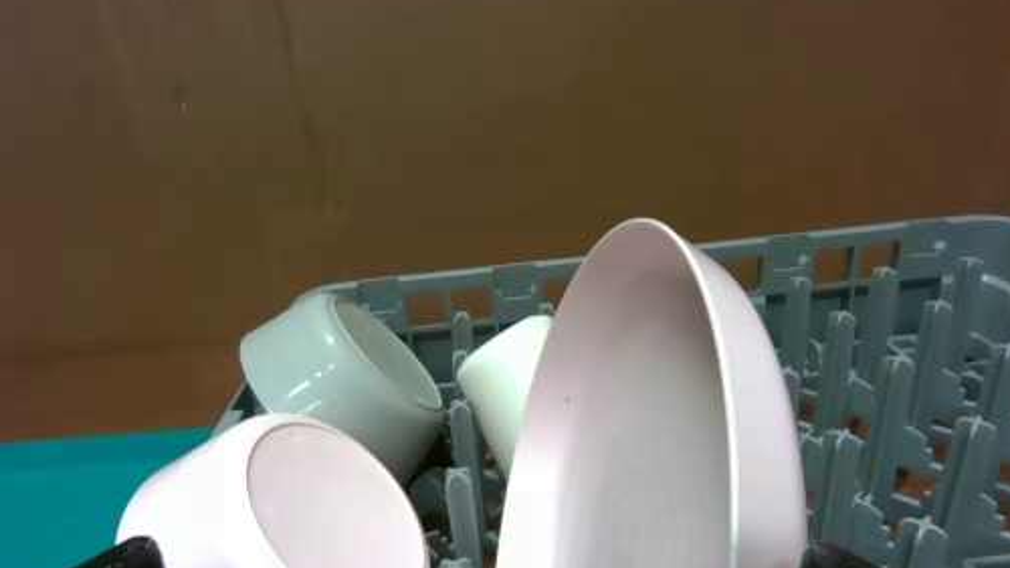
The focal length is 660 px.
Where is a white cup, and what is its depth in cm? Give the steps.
Location: (332, 368)
Endpoints: (258, 328), (439, 425)
Span in pixels = √((439 - 258)² + (425 - 328)²) = 205 px
True span ≈ 10.3 cm
Depth = focal length · true span / span in pixels = 660 · 10.3 / 205 = 33.2 cm
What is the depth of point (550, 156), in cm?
56.4
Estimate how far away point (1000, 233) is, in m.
0.417
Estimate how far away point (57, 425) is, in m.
0.534
